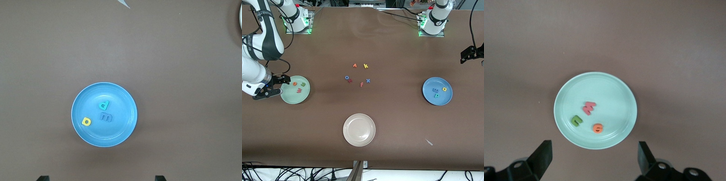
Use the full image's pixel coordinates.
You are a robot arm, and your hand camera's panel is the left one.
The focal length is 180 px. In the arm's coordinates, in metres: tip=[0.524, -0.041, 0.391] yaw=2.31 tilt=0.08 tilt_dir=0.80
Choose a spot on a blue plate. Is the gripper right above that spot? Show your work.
Blue plate: pixel (119, 97)
Where the gripper would land: (110, 110)
Offset right in the picture ≈ 0.030 m
Offset up in the picture ≈ 0.040 m
Picture right, in the arm's axes = (cos(yaw), sin(yaw)) = (cos(2.31), sin(2.31)) = (-0.674, 0.739)
Picture up, in the arm's axes = (-sin(yaw), cos(yaw)) = (-0.739, -0.674)
Move = offset right × picture right + offset up × picture up = 0.030 × (-0.674, 0.739) + 0.040 × (-0.739, -0.674) = (-0.050, -0.005) m
Target = tip + move = (0.524, -0.041) + (-0.050, -0.005) = (0.474, -0.046) m
Length of the move = √((-0.050)² + (-0.005)²) = 0.050 m
Lined up (within 0.02 m)? 0.050 ≥ 0.02, so no
